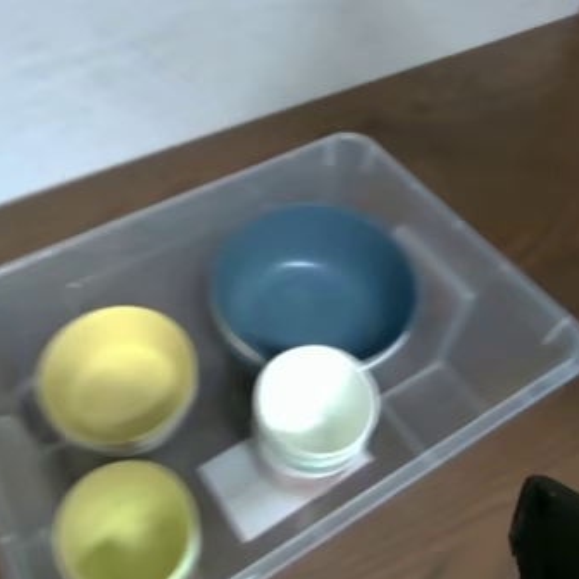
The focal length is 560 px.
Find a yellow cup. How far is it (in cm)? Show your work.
Location: (118, 361)
Opposite edges: (44, 353), (189, 402)
Span in the image = √((189 - 44)² + (402 - 353)²) = 153 px
Actual span ≈ 12.2 cm
Depth = focal length × actual span / span in the image = 560 × 12.2 / 153 = 44.7 cm
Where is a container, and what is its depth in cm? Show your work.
Location: (493, 350)
Opposite edges: (188, 191), (326, 539)
Span in the image = √((326 - 188)² + (539 - 191)²) = 374 px
Actual span ≈ 27.7 cm
Depth = focal length × actual span / span in the image = 560 × 27.7 / 374 = 41.5 cm
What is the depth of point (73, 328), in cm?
45.0
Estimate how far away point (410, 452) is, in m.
0.468
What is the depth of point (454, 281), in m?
0.453
